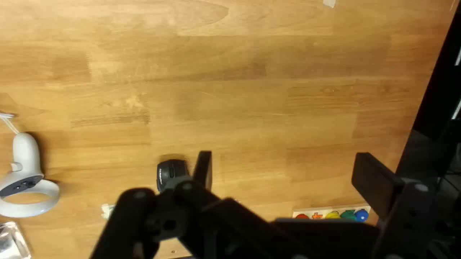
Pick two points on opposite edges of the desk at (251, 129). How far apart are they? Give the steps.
Real size: about 77.4 cm
Opposite edges: (21, 129), (410, 129)
Size in pixels = 410 - 21 = 389 px
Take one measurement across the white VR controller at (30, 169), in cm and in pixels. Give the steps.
Real size: about 13.5 cm
Opposite edges: (30, 134), (30, 217)
Size in pixels = 217 - 134 = 83 px
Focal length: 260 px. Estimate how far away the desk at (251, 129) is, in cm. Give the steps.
Distance = focal length * real size / size in pixels = 260 * 77.4 / 389 = 51.7 cm
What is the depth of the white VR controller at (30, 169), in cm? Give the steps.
Distance = focal length * real size / size in pixels = 260 * 13.5 / 83 = 42.3 cm
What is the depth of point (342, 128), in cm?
56.5
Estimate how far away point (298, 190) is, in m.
0.625
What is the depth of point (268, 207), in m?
0.632
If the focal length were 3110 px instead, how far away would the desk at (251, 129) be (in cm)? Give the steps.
Distance = focal length * real size / size in pixels = 3110 * 77.4 / 389 = 618.8 cm
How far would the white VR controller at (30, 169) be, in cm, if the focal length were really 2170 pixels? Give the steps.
Distance = focal length * real size / size in pixels = 2170 * 13.5 / 83 = 353.0 cm
